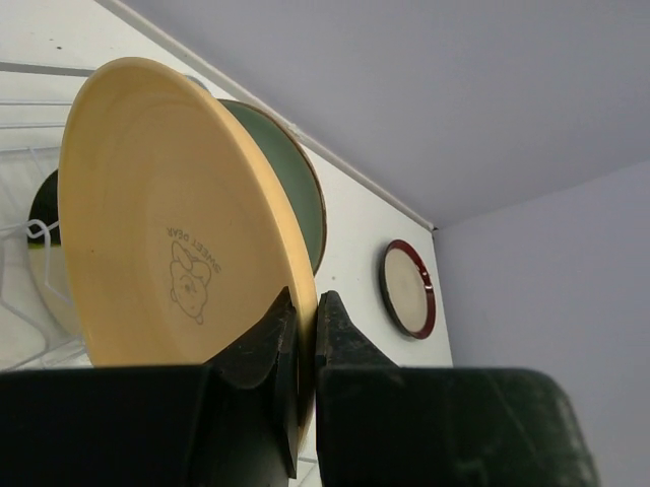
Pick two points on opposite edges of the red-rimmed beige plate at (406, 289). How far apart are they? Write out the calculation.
Actual size ≈ 20.2 cm
Opposite edges: (393, 240), (420, 339)
Size in the image = √((420 − 393)² + (339 − 240)²) = 103 px
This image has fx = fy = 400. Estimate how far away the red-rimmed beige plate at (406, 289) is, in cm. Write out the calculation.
Depth = focal length × actual size ÷ size in the image = 400 × 20.2 ÷ 103 = 78.4 cm
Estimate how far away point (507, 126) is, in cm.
71.2
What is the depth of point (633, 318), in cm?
75.5
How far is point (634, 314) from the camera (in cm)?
75.5
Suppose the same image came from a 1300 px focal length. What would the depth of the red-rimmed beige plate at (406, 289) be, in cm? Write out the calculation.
Depth = focal length × actual size ÷ size in the image = 1300 × 20.2 ÷ 103 = 255.0 cm
